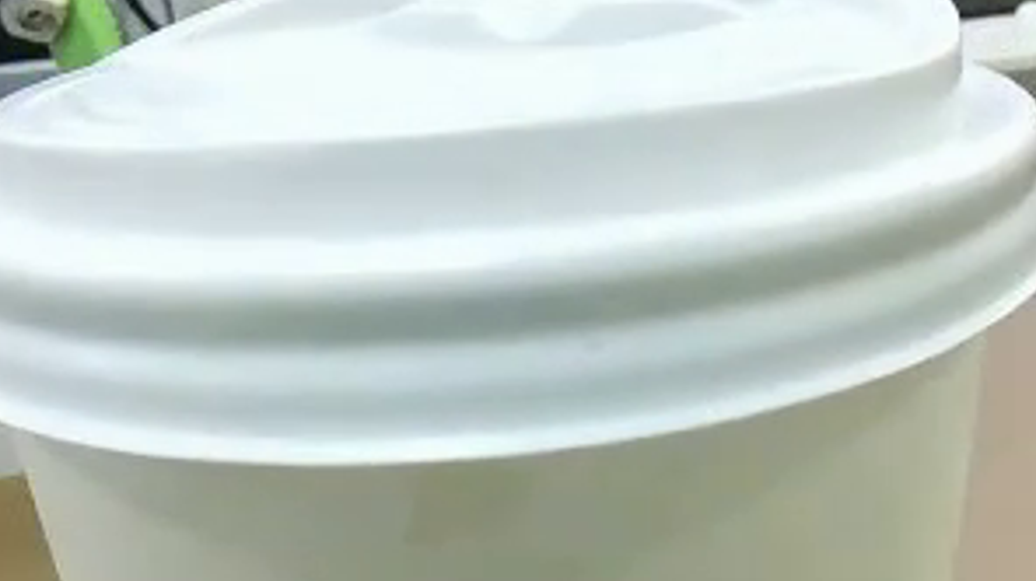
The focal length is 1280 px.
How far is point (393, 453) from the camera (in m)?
0.06
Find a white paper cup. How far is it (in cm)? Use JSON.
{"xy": [470, 337], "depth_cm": 6.3}
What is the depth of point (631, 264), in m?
0.06
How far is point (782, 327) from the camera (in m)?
0.07
